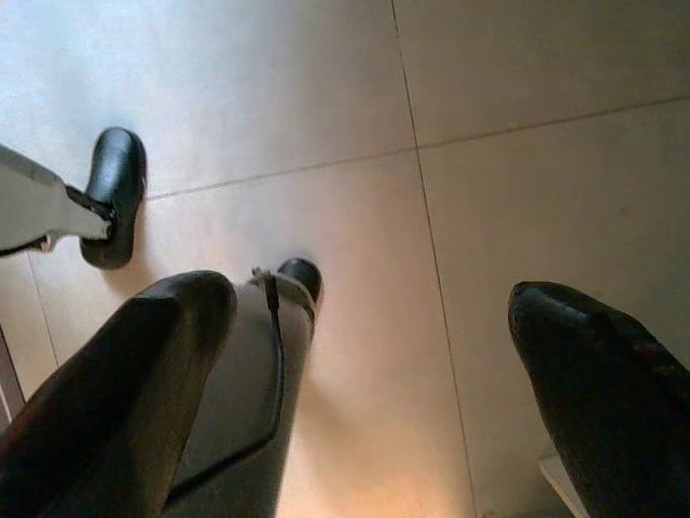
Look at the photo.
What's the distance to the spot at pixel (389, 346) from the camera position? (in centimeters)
62 centimeters
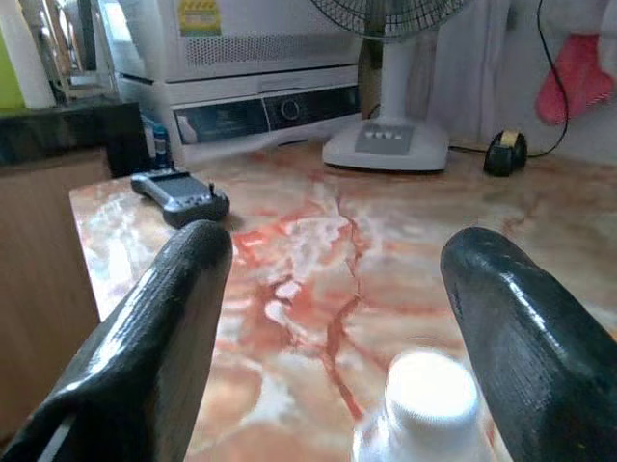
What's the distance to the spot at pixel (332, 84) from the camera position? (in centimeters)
102 centimeters
